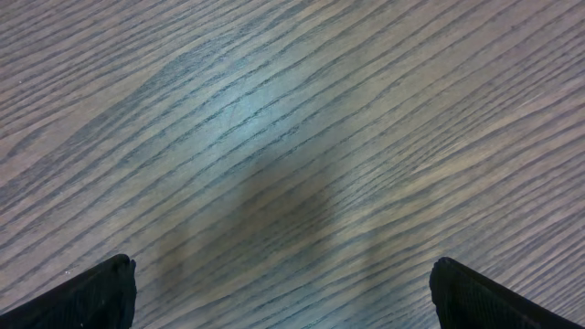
Operator: the depth at the spot at column 432, row 151, in cm?
Robot: 17.1
Operator: Next, the distance between the spot at column 61, row 197 and the spot at column 432, row 151. I need it in cm.
Robot: 20.5
Operator: What is the depth value of the spot at column 61, row 197, in cm?
Robot: 15.4
Operator: What is the depth value of the spot at column 457, row 194, in cm?
Robot: 17.2
Operator: the depth at the spot at column 127, row 149, in cm?
Robot: 15.7
Operator: please estimate depth for the spot at column 135, row 47
I need it in cm.
Robot: 15.8
Operator: Please tell me the depth of the spot at column 40, row 132 as seen from the camera. I need it in cm.
Robot: 15.4
